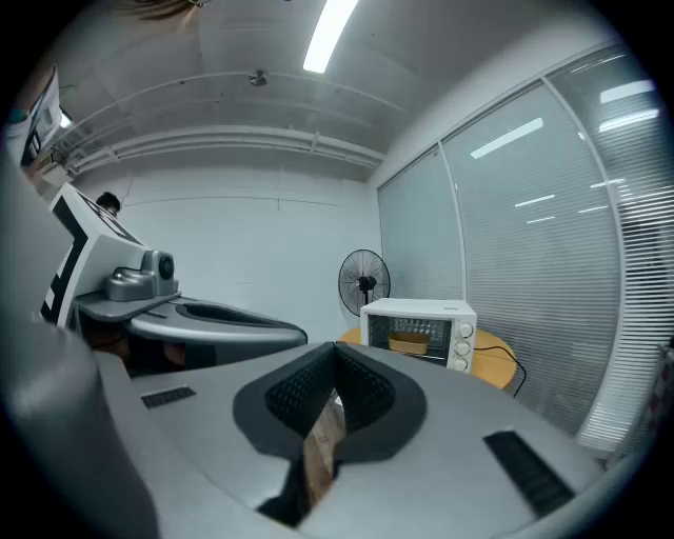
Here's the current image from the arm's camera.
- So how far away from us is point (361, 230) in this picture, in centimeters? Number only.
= 223.8
